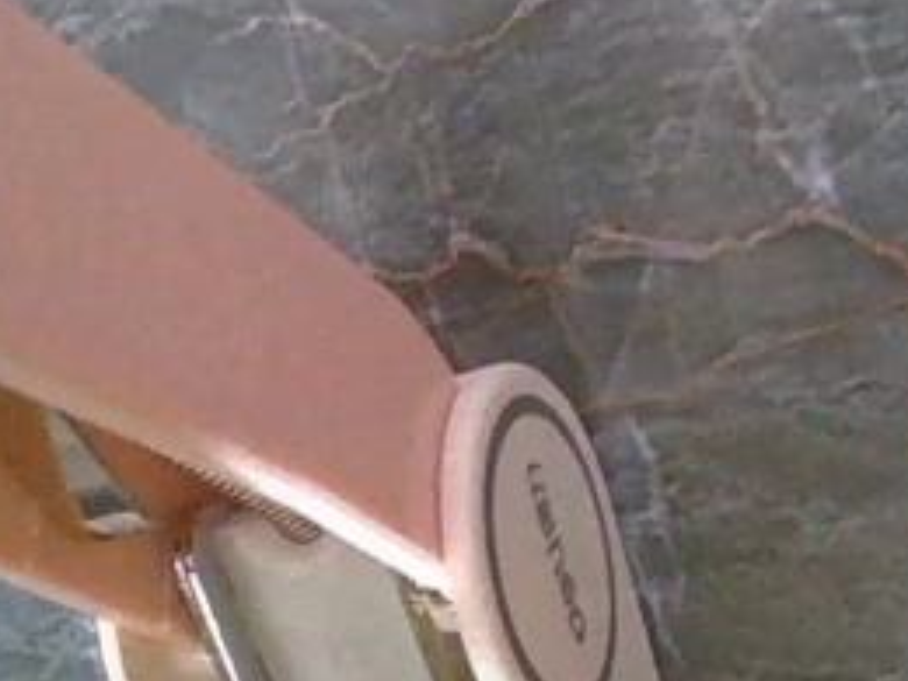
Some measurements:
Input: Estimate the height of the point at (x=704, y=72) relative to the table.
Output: It's 0.0 cm up.
